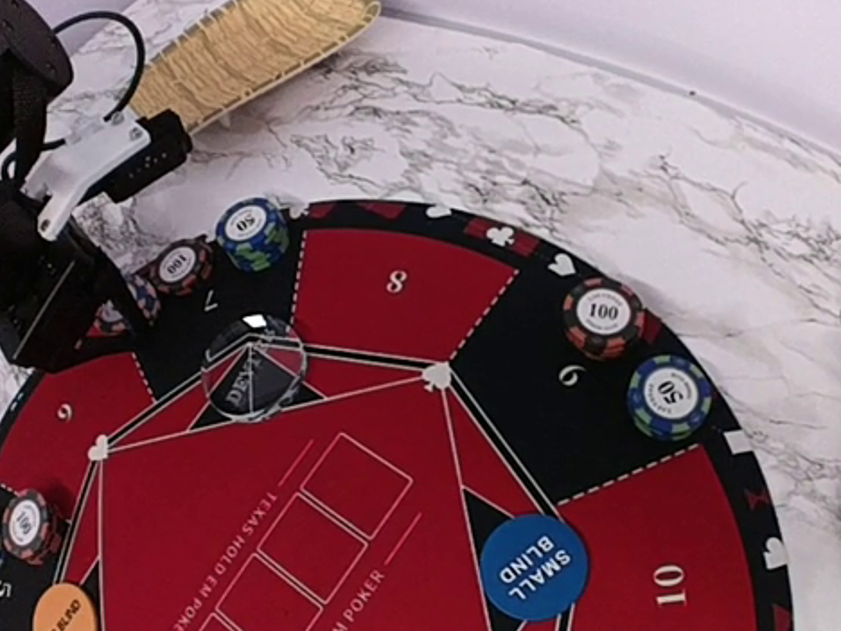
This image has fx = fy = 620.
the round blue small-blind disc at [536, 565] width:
5 centimetres.
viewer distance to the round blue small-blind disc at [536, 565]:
27 centimetres.
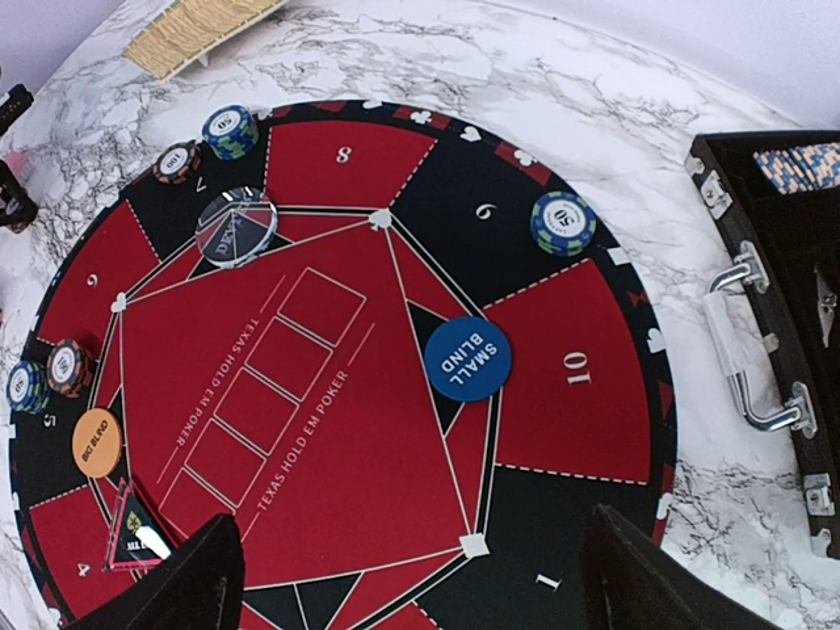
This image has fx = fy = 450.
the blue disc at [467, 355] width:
5 centimetres.
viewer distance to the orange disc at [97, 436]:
25 centimetres.
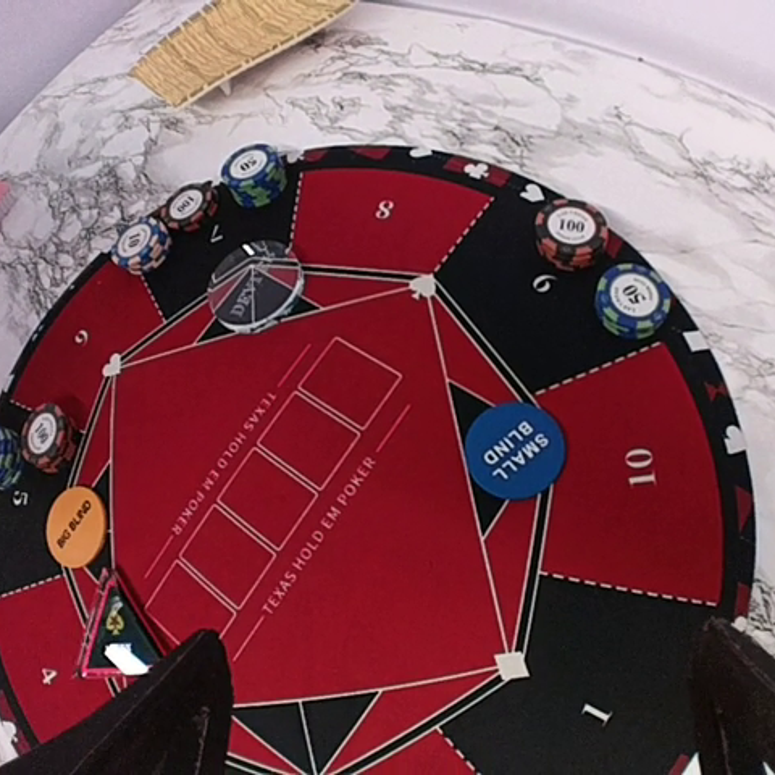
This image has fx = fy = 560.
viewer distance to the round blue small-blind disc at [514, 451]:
27 centimetres.
